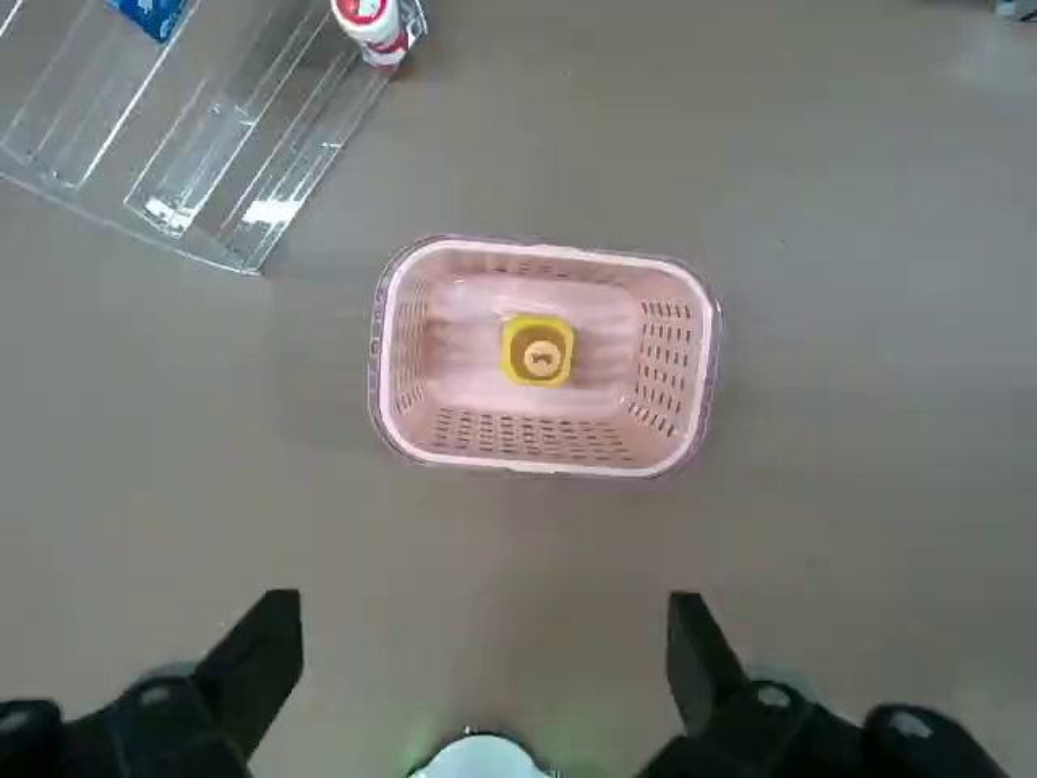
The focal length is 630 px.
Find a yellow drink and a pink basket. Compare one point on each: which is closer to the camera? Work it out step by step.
Yellow drink: at (538, 350), depth: about 49.3 cm
Pink basket: at (669, 360), depth: about 61.8 cm
Compare the depths: 49.3 < 61.8
Closer: yellow drink
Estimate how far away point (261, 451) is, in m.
0.718
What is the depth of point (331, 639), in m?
0.761
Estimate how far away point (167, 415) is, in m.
0.704
